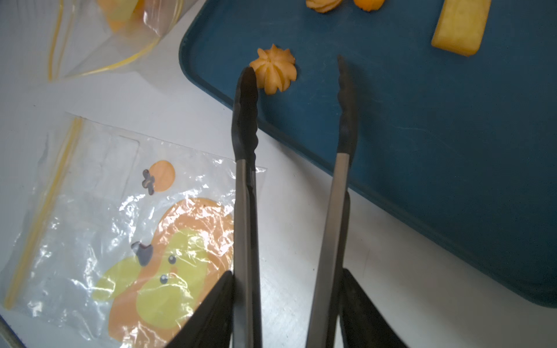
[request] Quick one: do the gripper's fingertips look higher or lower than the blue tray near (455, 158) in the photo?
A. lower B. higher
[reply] A
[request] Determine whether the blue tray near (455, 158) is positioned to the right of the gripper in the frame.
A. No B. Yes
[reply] B
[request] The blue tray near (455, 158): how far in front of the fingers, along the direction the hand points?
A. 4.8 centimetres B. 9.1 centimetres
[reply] B
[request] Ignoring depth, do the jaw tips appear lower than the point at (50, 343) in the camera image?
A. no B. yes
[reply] A
